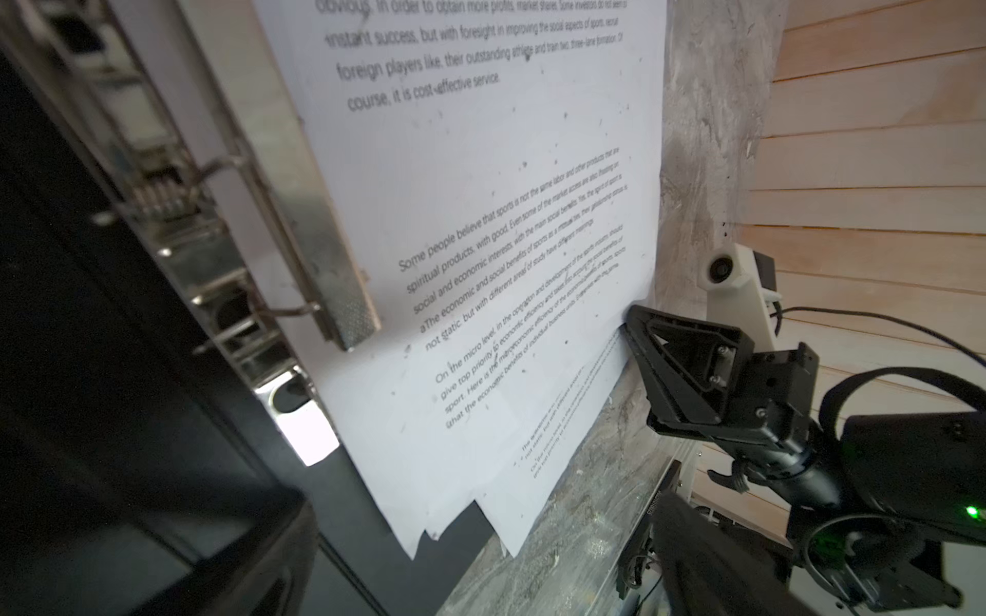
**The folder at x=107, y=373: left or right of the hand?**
Easy: left.

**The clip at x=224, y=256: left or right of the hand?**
Easy: left.

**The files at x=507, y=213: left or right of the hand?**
Easy: right.

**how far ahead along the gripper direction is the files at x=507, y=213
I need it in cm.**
The files at x=507, y=213 is 6.9 centimetres ahead.

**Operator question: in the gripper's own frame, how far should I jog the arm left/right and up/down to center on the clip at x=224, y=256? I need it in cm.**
The in-plane displacement from the gripper axis to the clip at x=224, y=256 amounts to 5.2 centimetres left and 6.7 centimetres up.

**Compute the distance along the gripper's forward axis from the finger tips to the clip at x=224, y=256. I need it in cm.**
The clip at x=224, y=256: 0.7 centimetres.

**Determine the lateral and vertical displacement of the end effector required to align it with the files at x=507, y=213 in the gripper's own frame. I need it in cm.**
The gripper should go 1.1 centimetres right and 6.2 centimetres up.

